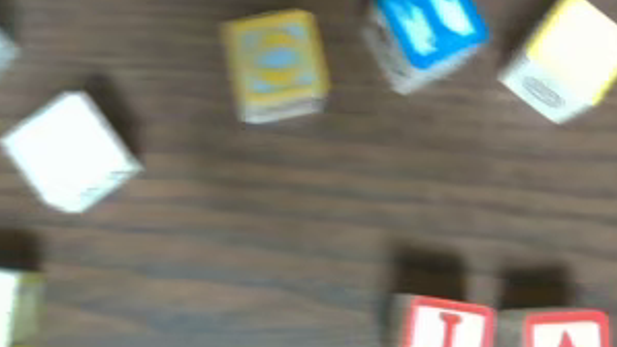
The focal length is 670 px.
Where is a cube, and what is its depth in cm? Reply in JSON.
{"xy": [564, 69], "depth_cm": 23.7}
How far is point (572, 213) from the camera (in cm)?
26.7
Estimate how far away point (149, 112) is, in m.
0.262
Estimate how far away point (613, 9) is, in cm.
27.1
